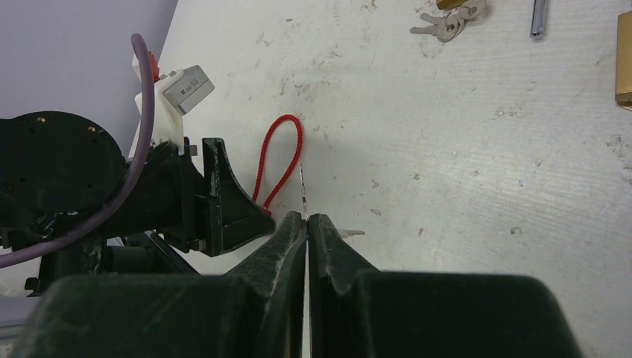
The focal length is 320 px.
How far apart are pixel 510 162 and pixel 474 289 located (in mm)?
218

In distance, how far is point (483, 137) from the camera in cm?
23.0

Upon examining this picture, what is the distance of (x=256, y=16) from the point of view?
45.9 cm

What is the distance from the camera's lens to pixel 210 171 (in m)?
0.268

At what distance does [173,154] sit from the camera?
25.9cm

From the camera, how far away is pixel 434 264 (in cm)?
23.5

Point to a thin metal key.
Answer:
(302,186)

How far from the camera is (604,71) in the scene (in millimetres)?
193

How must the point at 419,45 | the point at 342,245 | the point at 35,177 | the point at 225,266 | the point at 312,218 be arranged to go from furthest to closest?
the point at 225,266 → the point at 419,45 → the point at 35,177 → the point at 312,218 → the point at 342,245

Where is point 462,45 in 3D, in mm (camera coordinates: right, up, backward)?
(118, 106, -254)

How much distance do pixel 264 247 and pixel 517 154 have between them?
0.193 m

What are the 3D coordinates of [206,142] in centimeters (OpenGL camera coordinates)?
(-8.9, 3.0, -26.7)

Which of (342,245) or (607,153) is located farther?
(607,153)

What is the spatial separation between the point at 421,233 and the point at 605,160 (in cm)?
11.8

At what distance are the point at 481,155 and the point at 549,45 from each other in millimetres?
84

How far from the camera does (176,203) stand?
266 mm

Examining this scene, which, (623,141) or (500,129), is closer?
(623,141)

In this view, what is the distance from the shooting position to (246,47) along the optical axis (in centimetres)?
46.0
